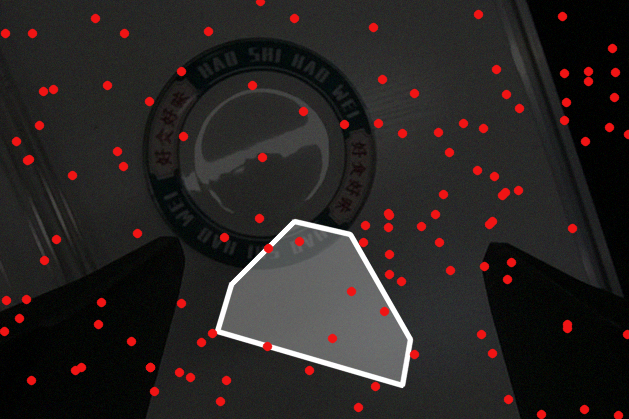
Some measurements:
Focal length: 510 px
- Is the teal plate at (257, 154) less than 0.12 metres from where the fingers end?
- nope
